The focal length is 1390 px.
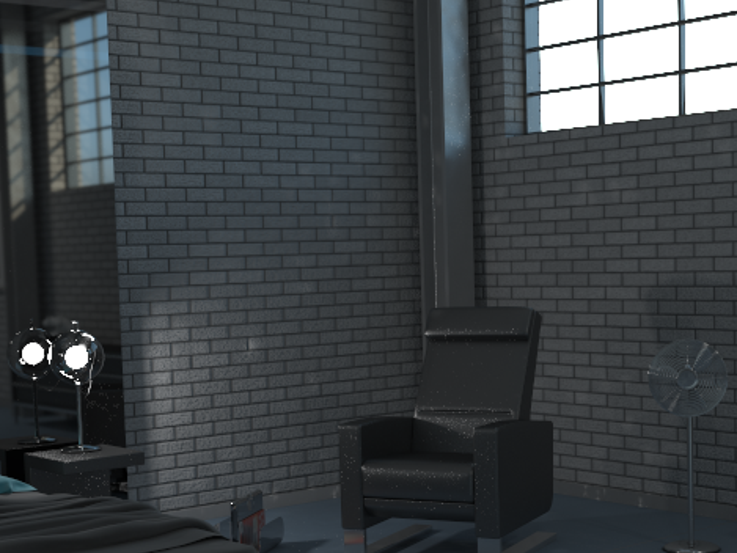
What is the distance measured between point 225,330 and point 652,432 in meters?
2.30

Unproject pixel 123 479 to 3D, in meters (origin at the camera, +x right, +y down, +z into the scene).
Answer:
(-1.20, 1.00, 6.80)

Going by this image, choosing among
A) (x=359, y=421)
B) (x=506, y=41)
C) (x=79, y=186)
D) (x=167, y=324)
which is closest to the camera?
(x=359, y=421)

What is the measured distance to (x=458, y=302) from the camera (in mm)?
7966

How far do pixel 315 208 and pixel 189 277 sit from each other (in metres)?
0.90

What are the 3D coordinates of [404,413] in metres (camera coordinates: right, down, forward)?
(0.21, 0.81, 8.13)

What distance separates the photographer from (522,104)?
8.04 metres

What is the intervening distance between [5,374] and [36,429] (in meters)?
0.30

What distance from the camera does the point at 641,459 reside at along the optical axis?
7231 mm

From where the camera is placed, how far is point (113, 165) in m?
6.96

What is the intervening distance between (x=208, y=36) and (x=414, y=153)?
1.49 m

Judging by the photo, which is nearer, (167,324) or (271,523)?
(271,523)

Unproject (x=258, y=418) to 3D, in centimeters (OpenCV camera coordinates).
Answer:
(-59, 77, 748)

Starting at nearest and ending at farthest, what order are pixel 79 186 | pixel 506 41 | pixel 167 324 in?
pixel 79 186 → pixel 167 324 → pixel 506 41

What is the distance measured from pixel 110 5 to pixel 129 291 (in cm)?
141

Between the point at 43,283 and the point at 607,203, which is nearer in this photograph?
the point at 43,283

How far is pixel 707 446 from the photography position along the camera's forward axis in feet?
22.6

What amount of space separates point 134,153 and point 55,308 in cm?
93

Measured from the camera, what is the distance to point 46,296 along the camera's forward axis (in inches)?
258

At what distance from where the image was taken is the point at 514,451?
596 cm

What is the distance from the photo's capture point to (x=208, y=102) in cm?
731

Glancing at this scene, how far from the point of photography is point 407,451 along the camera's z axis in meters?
6.52

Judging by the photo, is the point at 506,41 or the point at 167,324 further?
the point at 506,41
